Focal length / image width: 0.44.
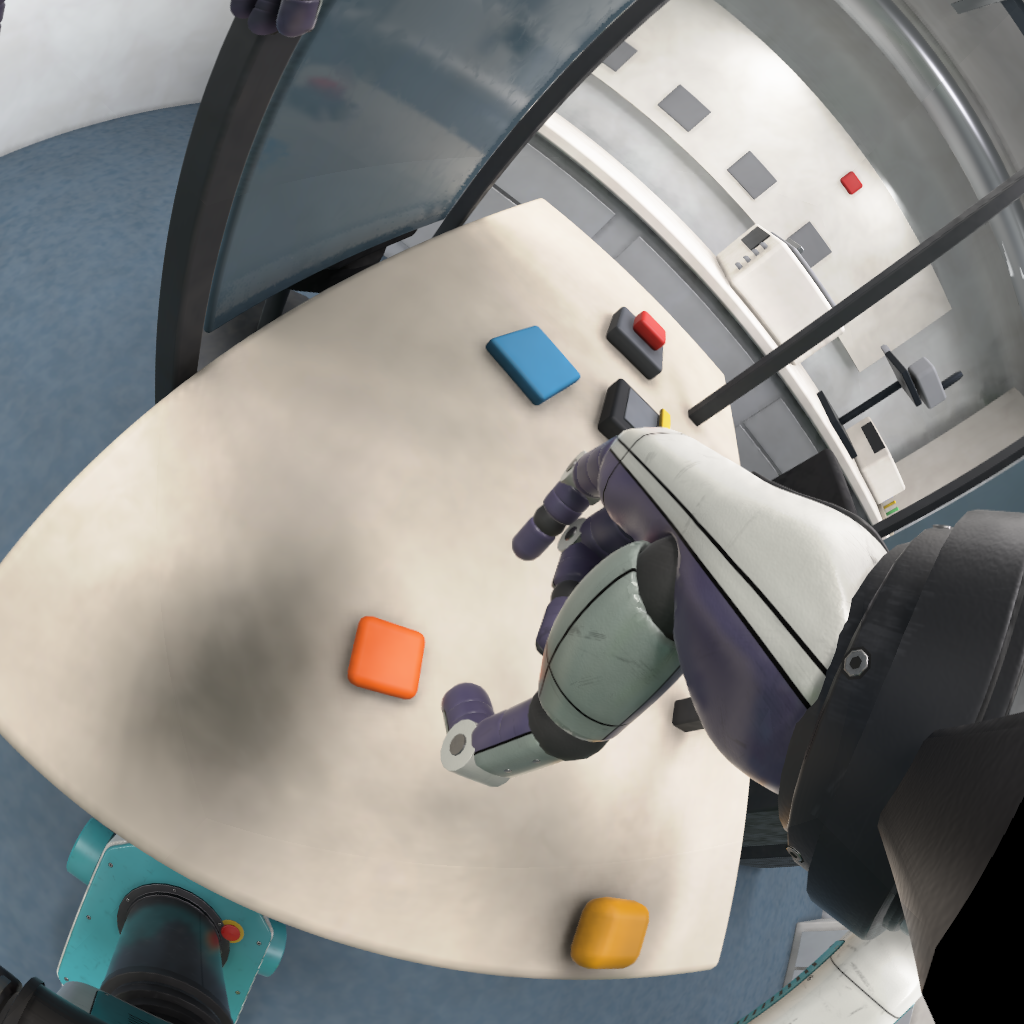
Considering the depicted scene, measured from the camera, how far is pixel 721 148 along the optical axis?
5.888 ft

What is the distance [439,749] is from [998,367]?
4228 millimetres

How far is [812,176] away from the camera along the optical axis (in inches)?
66.55

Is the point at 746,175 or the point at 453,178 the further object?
the point at 746,175

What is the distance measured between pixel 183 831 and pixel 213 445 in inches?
9.11

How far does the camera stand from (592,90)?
182.6 cm

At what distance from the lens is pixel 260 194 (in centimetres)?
21.7

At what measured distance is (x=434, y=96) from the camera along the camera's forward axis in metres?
0.275

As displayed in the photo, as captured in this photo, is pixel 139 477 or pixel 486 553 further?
pixel 486 553

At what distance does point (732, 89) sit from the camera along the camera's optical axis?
150.7 cm

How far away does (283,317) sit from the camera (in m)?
0.328

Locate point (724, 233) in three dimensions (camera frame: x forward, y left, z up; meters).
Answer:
(2.228, -1.320, 1.730)

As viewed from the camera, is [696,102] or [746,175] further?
[746,175]

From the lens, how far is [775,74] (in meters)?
1.337

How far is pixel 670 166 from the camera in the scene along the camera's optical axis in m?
2.046

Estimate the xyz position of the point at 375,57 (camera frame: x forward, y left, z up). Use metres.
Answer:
(0.178, 0.089, 0.295)

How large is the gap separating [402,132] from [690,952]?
813mm

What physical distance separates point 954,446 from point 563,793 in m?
3.756

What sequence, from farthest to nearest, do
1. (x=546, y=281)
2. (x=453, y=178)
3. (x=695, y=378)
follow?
1. (x=695, y=378)
2. (x=546, y=281)
3. (x=453, y=178)

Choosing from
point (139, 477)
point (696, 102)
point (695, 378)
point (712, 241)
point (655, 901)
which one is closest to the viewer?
point (139, 477)

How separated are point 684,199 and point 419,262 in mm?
2603

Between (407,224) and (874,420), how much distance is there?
142.36 inches

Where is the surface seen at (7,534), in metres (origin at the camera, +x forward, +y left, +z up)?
(0.556, 1.133, -0.051)
